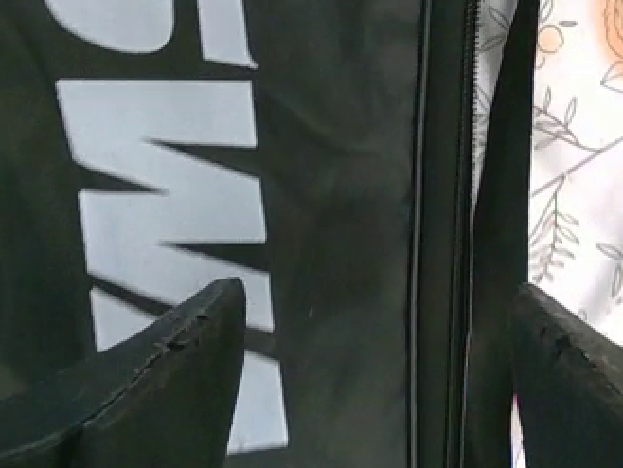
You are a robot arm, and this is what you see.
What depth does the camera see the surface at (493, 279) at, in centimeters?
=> 20.9 cm.
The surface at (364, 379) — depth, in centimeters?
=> 21.1 cm.
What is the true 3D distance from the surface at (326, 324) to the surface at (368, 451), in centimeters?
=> 3.9 cm.
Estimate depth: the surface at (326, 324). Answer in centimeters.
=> 20.9 cm.
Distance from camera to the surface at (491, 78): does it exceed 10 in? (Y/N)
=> N.
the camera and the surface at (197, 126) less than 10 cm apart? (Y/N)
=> N.
